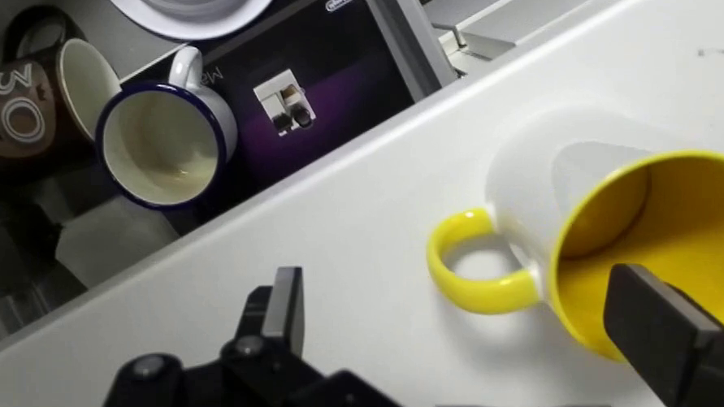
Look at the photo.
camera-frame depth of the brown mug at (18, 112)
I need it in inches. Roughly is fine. 15 inches or so.
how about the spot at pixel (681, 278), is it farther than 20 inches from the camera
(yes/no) no
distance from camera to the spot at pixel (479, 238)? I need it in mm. Around 291 millimeters.
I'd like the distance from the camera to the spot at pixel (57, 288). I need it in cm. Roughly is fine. I'd estimate 47 centimeters.
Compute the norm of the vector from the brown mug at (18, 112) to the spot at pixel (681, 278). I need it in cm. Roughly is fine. Just about 41 centimeters.
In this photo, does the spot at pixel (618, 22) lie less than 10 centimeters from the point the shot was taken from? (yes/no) no
